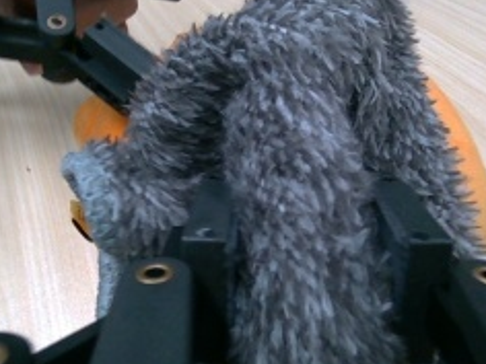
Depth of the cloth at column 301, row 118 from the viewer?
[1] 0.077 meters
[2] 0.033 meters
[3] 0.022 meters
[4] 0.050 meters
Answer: 1
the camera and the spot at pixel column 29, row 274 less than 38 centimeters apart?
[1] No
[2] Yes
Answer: 2
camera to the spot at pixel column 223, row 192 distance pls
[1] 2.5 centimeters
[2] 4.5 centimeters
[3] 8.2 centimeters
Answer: 3
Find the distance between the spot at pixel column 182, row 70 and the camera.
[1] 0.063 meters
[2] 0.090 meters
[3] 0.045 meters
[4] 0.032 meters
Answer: 2
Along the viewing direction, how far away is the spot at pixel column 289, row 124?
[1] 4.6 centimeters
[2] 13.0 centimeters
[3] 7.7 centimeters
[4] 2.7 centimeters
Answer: 3
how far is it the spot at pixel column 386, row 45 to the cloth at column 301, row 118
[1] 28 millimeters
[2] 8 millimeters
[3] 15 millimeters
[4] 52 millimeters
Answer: 1
